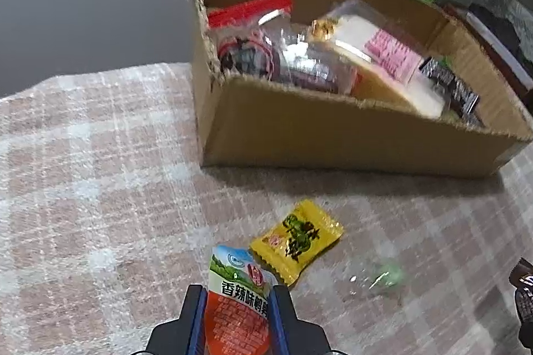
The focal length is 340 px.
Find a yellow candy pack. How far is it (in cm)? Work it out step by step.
Location: (307, 230)
Endpoints: (281, 222), (315, 256)
Apparent span = √((315 - 281)² + (256 - 222)²) = 48 px
Actual span ≈ 2.3 cm
Depth = focal length · actual span / apparent span = 340 · 2.3 / 48 = 16.3 cm
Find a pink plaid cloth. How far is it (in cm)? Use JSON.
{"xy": [25, 237], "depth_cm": 13.9}
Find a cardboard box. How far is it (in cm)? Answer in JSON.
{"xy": [251, 121], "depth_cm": 14.6}
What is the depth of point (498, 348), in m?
0.17
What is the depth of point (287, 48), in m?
0.18
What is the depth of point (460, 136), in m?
0.17
